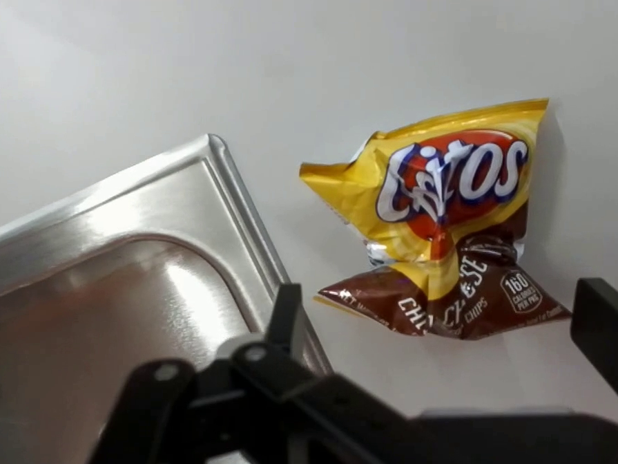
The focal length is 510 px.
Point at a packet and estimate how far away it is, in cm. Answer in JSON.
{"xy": [429, 192], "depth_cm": 21.5}
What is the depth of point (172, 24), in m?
0.249
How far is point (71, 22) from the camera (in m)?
0.253
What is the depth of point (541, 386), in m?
0.293
